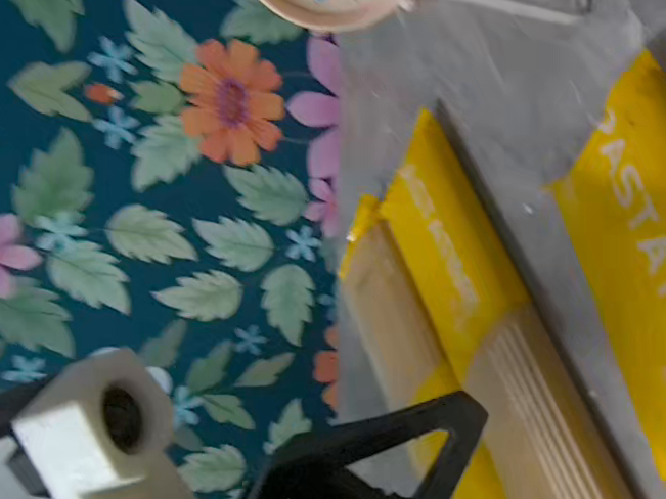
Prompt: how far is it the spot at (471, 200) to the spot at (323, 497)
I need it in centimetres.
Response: approximately 20.7 cm

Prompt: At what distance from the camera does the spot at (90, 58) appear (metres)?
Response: approximately 0.660 m

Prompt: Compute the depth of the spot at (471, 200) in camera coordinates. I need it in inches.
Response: approximately 16.3 in

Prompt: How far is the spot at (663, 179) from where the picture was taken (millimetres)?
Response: approximately 250 mm

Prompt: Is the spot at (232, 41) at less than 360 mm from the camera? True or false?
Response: false

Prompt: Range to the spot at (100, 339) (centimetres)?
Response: approximately 69.7 cm

